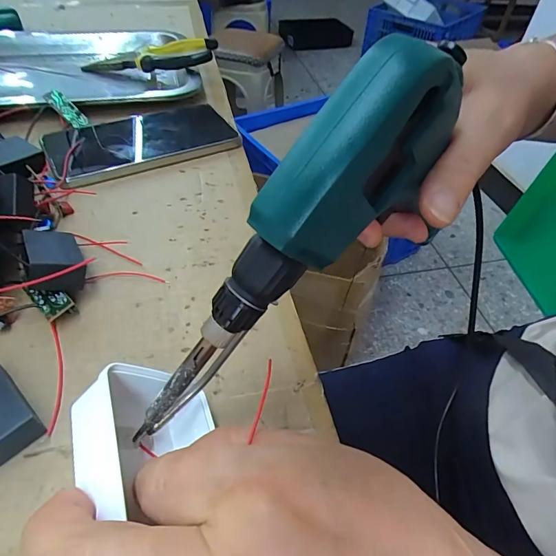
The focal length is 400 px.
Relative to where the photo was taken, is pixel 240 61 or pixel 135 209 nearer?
pixel 135 209

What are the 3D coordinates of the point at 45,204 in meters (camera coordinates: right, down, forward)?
(-0.169, -0.054, 0.287)

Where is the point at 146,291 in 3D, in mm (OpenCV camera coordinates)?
(-83, 8, 250)

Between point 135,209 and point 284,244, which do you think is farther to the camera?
point 135,209

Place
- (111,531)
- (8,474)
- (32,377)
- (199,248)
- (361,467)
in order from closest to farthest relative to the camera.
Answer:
(111,531)
(361,467)
(8,474)
(32,377)
(199,248)

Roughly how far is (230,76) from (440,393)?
147.7cm

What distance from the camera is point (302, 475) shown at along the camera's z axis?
0.109 metres

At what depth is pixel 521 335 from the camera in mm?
357

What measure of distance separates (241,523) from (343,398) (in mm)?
354

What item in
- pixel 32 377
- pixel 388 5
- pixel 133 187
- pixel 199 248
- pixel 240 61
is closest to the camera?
pixel 32 377

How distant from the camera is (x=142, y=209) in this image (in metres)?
0.307

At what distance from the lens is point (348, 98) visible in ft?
0.415

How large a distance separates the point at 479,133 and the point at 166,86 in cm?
42.7

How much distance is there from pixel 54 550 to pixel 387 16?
279.2 cm

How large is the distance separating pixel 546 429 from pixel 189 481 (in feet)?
0.870

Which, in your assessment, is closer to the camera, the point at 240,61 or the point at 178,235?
the point at 178,235

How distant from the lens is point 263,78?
1.563 metres

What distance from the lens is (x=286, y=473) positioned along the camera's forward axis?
0.108m

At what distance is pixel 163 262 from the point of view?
26.7cm

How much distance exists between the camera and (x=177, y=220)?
30.0 centimetres

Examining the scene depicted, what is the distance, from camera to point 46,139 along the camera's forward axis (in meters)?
0.343

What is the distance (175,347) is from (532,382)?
0.265 meters

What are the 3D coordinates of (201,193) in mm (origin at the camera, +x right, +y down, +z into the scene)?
(-62, -70, 324)
